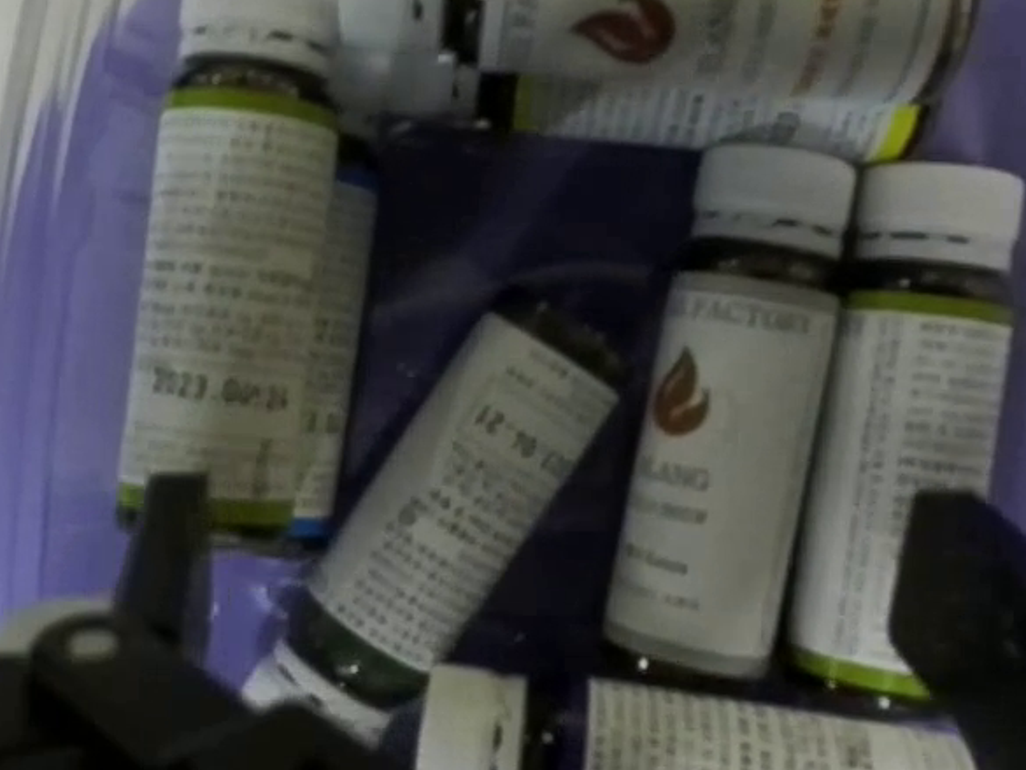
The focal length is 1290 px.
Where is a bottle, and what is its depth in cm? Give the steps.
Pixel: (712, 502)
Edges: (681, 671), (784, 148)
Apparent span = sqrt((784 - 681)^2 + (671 - 148)^2) = 533 px
Real span: about 7.5 cm
Depth = focal length * real span / apparent span = 1290 * 7.5 / 533 = 18.2 cm
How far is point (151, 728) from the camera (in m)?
0.10
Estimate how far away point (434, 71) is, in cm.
17.7
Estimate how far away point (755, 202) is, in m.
0.18
